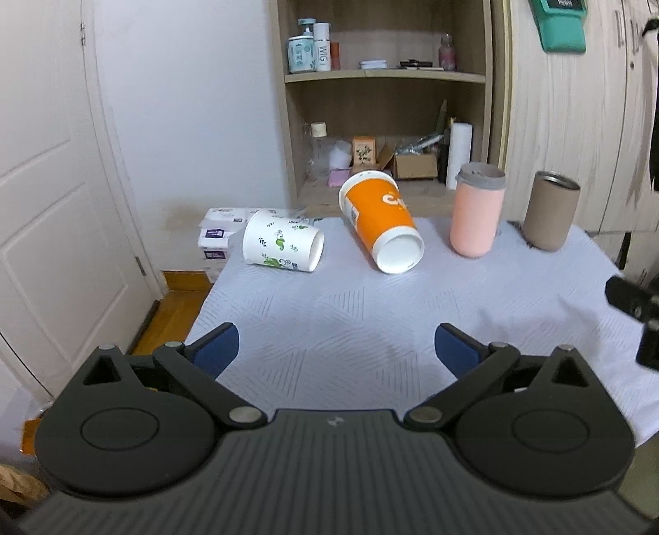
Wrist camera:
Q: Compared with 0.03 m, is the orange paper cup wider? (Y/N)
A: Y
Q: Which is it in the photo: is the taupe tumbler located at <551, 211> up or down from the white patterned cloth located at <350, 312>?
A: up
Q: For the taupe tumbler located at <551, 211>, the stationary target, which direction must the white patterned cloth located at <350, 312> be moved horizontally in the image?
A: right
